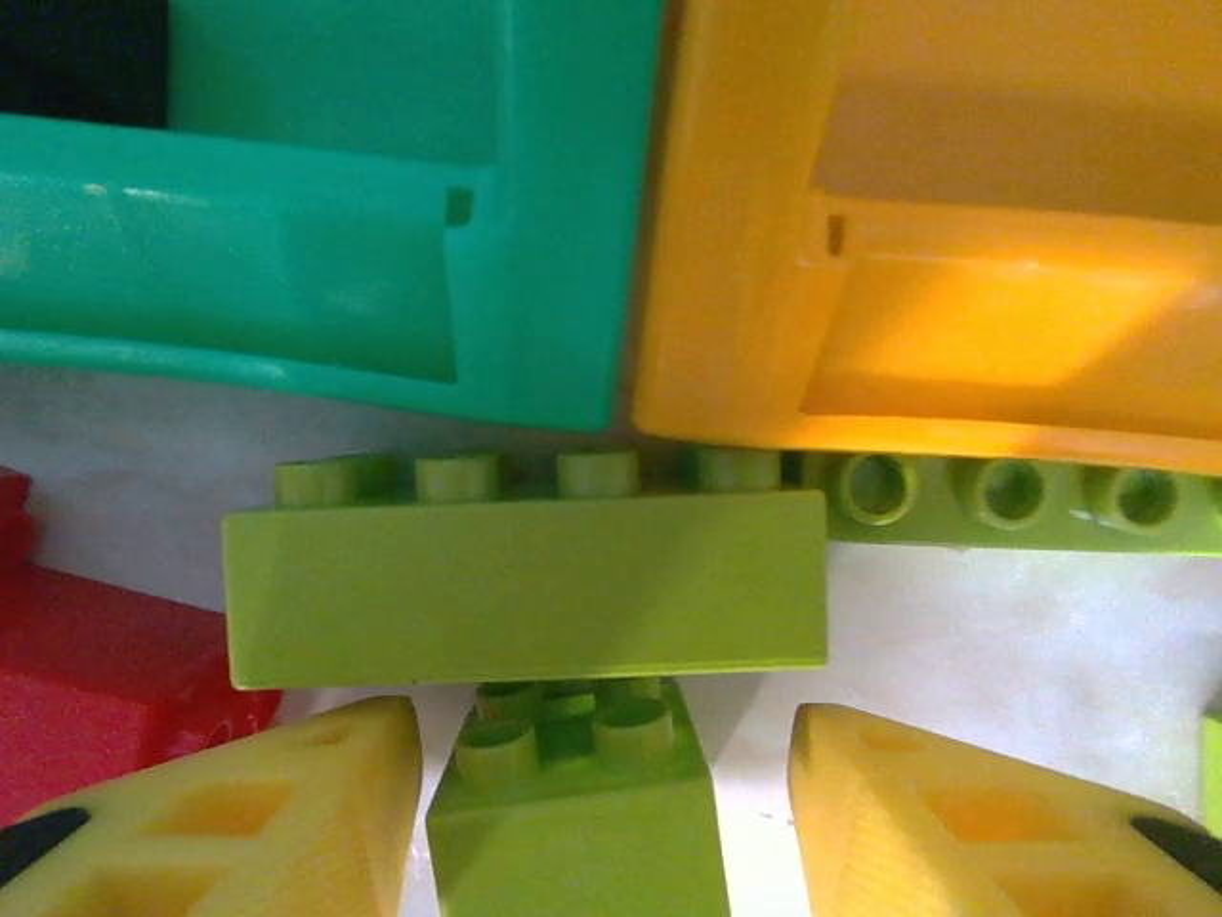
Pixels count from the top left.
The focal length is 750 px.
1. How far is the long lime brick at 451,581 away from the teal bin at 384,205?
1: 3.8 cm
2: 6.1 cm
1
2. Looking at the picture, what's the actual width of the long lime brick at 451,581?
1: 2.0 cm
2: 4.5 cm
3: 3.0 cm
4: 6.9 cm
1
3. the depth at the long lime brick at 451,581?
1: 4.3 cm
2: 26.4 cm
3: 7.9 cm
4: 14.4 cm
3
4. How long is the long lime brick at 451,581, as best you can tell?
1: 10.0 cm
2: 6.3 cm
2
